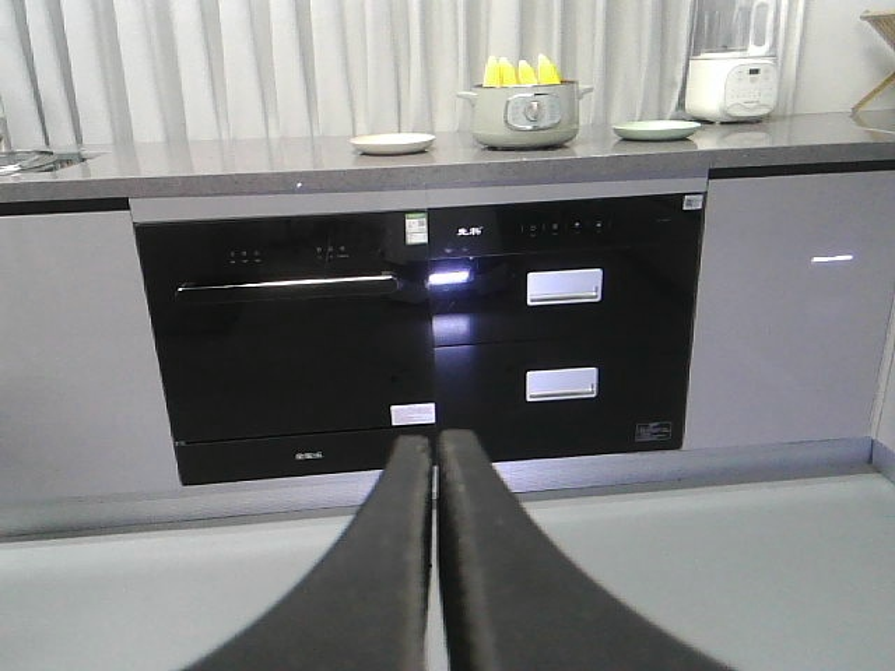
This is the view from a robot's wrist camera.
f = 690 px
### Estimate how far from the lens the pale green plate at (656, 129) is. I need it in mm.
About 1575 mm.

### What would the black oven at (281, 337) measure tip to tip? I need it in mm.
About 1176 mm.

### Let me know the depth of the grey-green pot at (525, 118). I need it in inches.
About 58 in.

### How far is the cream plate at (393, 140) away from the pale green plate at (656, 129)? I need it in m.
About 0.61 m.

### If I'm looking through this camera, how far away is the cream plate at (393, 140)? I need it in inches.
About 66 in.

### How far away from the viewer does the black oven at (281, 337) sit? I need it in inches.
About 59 in.

